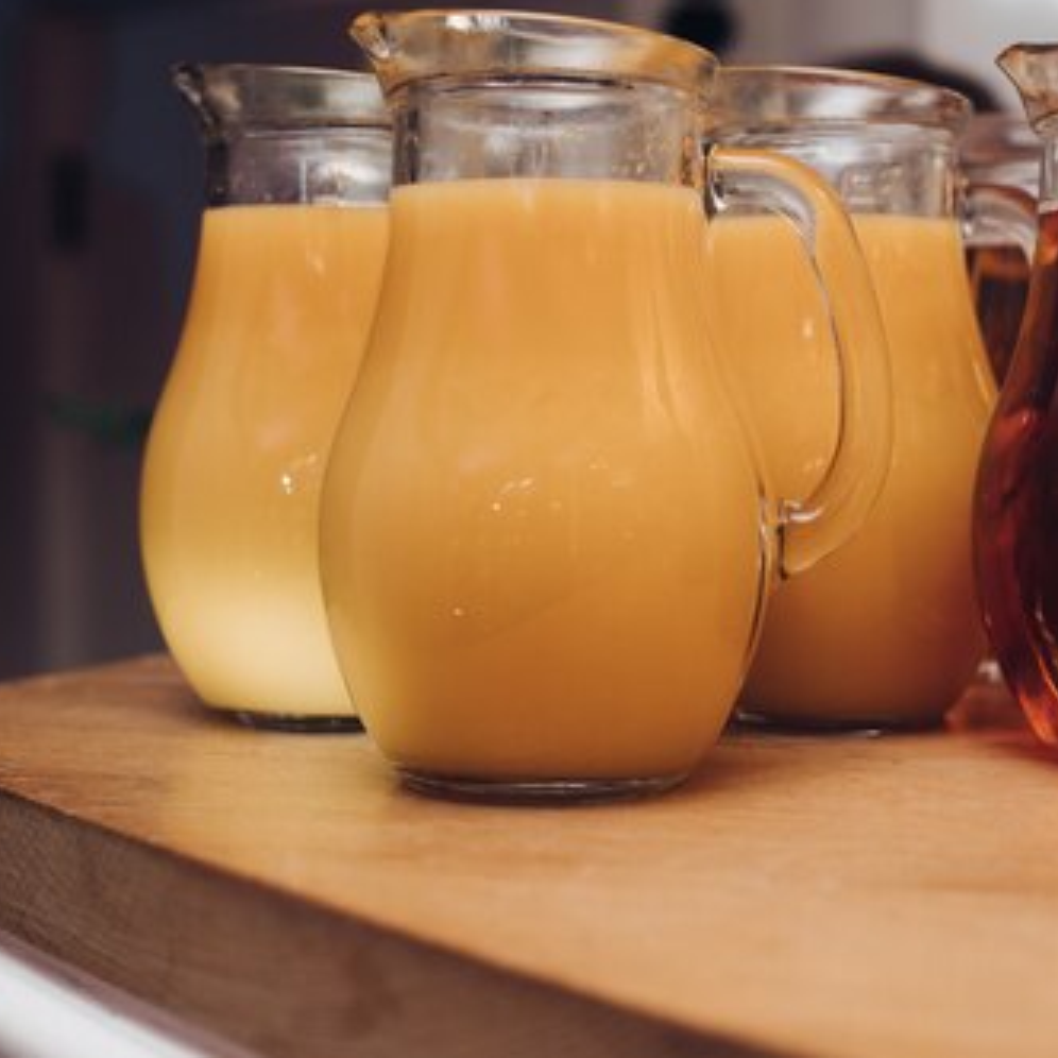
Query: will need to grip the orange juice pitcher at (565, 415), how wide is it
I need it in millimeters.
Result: 147 mm
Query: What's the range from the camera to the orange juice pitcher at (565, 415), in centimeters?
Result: 87.0 cm
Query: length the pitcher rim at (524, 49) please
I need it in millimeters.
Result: 100 mm
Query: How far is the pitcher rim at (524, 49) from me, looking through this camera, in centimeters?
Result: 86.9 cm
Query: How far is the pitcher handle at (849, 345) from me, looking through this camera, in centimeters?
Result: 93.2 cm
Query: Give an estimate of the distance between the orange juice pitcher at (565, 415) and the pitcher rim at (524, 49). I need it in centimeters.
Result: 10.0 cm
